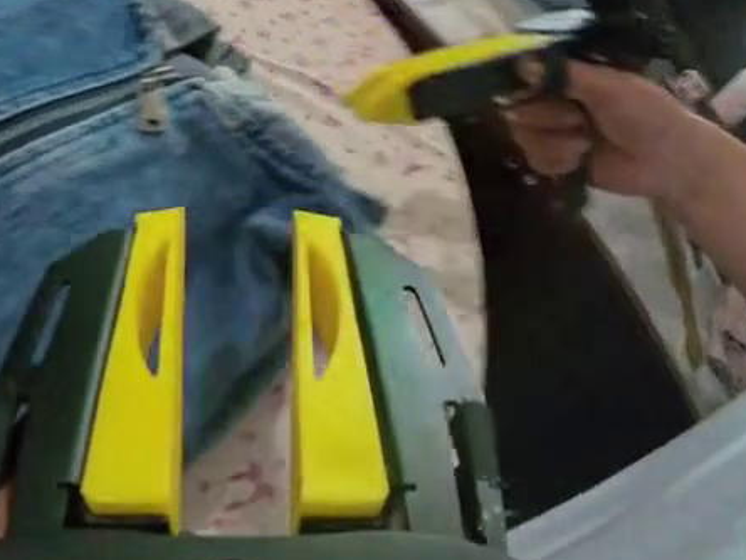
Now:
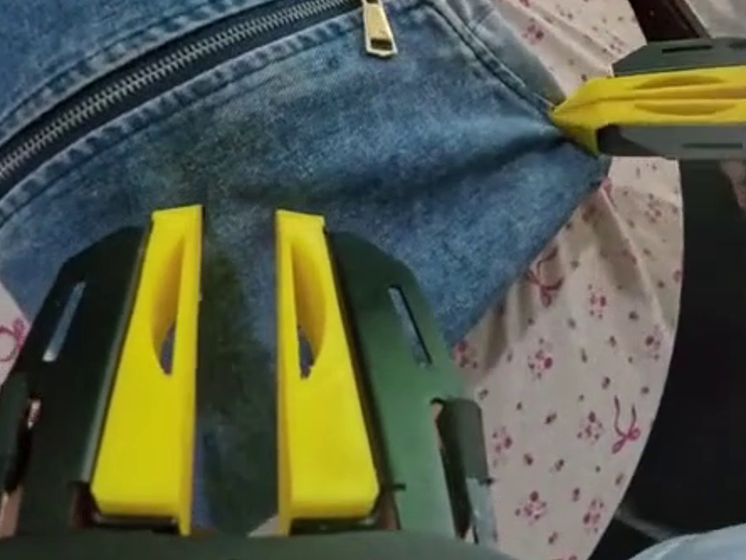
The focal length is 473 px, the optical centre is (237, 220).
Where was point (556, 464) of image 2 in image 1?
hidden
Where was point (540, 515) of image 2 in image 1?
hidden
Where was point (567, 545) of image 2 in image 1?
hidden
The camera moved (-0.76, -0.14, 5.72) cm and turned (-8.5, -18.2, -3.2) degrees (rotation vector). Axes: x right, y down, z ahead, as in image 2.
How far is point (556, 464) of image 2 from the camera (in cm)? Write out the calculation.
Same point in image 1: hidden, so can't triangulate
Depth ≈ 21.7 cm
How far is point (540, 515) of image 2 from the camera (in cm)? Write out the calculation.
Same point in image 1: hidden, so can't triangulate
Depth ≈ 20.8 cm
